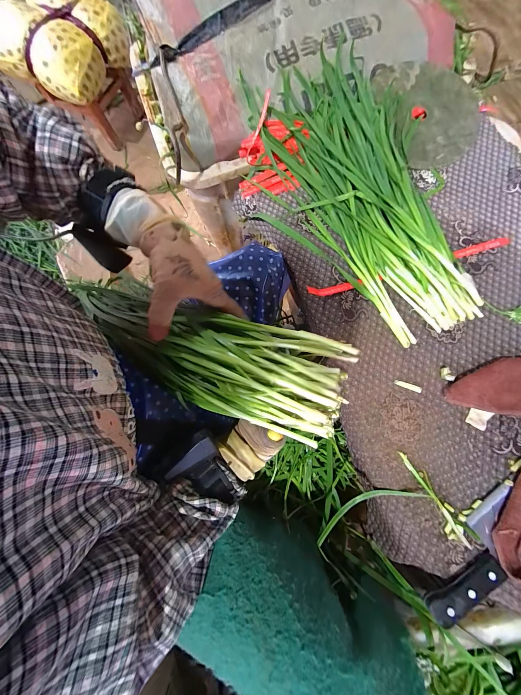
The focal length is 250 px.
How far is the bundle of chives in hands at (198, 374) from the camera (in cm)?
30.9
